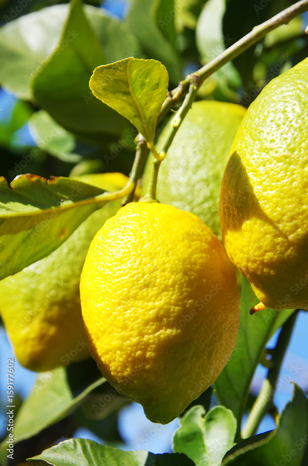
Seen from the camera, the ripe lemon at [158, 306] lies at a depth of twenty-six centimetres.
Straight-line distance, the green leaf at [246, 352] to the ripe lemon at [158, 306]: nine centimetres.
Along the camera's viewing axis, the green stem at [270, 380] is thirty-four centimetres out.
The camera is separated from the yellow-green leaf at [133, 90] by twenty-seven centimetres.
